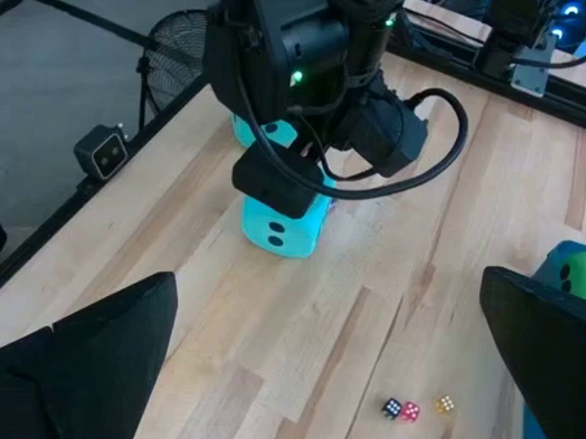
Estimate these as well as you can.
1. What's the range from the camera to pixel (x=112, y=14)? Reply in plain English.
From where the picture was taken, pixel (x=112, y=14) is about 2103 millimeters away.
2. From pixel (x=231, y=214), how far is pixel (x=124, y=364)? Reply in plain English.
The straight-line distance between pixel (x=231, y=214) and pixel (x=124, y=364) is 416 millimeters.
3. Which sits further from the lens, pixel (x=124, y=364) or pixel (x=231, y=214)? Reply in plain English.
For pixel (x=231, y=214) versus pixel (x=124, y=364), the deeper object is pixel (x=231, y=214).
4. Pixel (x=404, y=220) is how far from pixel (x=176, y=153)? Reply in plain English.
Between pixel (x=176, y=153) and pixel (x=404, y=220), the distance is 296 millimeters.
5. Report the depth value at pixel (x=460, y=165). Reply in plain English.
From where the picture was taken, pixel (x=460, y=165) is about 569 millimeters away.
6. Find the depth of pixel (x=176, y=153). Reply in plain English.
The image puts pixel (x=176, y=153) at a depth of 536 millimeters.
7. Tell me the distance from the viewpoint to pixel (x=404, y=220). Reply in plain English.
The camera sees pixel (x=404, y=220) at a depth of 512 millimeters.
